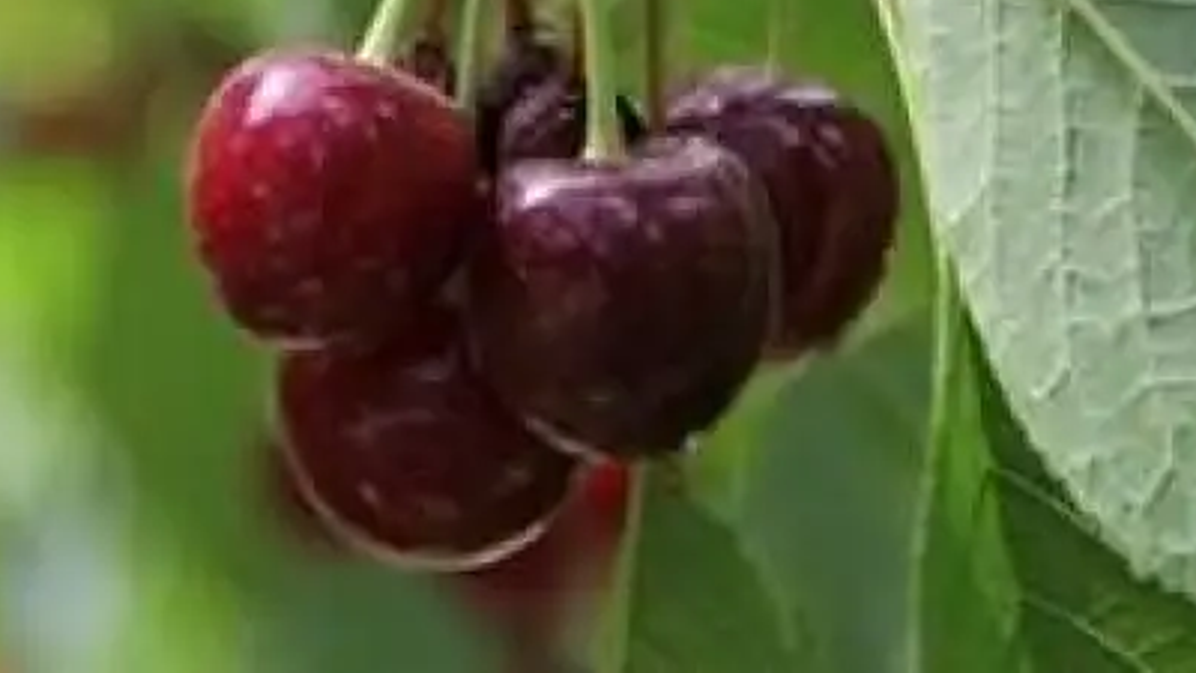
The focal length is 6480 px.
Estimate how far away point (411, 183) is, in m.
0.46
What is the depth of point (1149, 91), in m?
0.44
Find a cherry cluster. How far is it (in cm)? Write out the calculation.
Location: (518, 273)
Edge pixels: (219, 306), (889, 225)
Apparent size = √((889 - 219)² + (306 - 225)²) = 675 px
Actual size ≈ 4.8 cm
Depth = focal length × actual size / apparent size = 6480 × 4.8 / 675 = 46.1 cm
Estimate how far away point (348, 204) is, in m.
0.46
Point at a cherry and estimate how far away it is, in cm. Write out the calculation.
Location: (626, 297)
Edge pixels: (518, 414), (746, 163)
Apparent size = √((746 - 518)² + (414 - 163)²) = 339 px
Actual size ≈ 2.3 cm
Depth = focal length × actual size / apparent size = 6480 × 2.3 / 339 = 44.0 cm
